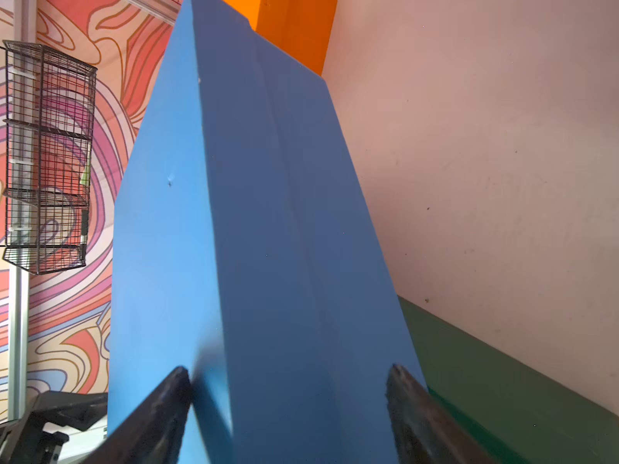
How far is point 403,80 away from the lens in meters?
0.301

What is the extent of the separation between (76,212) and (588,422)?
0.786 meters

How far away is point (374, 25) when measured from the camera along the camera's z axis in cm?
33.4

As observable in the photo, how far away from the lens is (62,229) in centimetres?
53.1

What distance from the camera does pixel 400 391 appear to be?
0.086 metres

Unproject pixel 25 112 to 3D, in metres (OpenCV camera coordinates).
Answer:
(-0.546, -0.214, 0.463)

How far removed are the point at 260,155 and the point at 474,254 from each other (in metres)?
0.214

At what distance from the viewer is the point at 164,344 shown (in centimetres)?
11.9

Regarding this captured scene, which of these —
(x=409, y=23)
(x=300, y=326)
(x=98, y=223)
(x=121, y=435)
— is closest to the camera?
(x=121, y=435)

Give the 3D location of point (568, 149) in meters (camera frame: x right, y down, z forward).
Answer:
(0.188, -0.057, 0.203)

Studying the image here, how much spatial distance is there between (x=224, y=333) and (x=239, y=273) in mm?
19

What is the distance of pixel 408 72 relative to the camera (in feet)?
0.974

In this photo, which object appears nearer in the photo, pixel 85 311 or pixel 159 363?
pixel 159 363

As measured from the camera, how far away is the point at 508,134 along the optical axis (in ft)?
0.752

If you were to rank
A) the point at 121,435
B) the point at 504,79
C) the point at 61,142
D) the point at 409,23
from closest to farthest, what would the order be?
the point at 121,435
the point at 504,79
the point at 409,23
the point at 61,142

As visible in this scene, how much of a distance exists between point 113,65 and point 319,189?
688mm

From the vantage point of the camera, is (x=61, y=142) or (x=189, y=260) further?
(x=61, y=142)

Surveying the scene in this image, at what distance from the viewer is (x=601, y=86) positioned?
7.64 inches

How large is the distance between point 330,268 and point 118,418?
187 mm

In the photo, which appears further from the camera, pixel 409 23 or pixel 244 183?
pixel 409 23

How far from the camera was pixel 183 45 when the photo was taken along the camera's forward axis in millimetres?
130

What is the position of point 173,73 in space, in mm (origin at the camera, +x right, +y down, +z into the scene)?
(-76, -82, 140)

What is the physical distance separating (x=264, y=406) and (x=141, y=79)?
747 millimetres

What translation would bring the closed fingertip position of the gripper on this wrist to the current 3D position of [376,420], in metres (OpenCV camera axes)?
(0.032, 0.020, 0.011)

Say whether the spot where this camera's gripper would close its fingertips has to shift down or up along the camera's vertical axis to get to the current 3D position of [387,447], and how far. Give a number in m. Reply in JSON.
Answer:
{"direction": "down", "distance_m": 0.028}

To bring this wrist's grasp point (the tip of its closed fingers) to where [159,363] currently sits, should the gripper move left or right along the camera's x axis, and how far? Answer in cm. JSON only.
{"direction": "left", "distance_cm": 6.7}

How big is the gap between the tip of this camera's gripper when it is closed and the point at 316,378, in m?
0.008
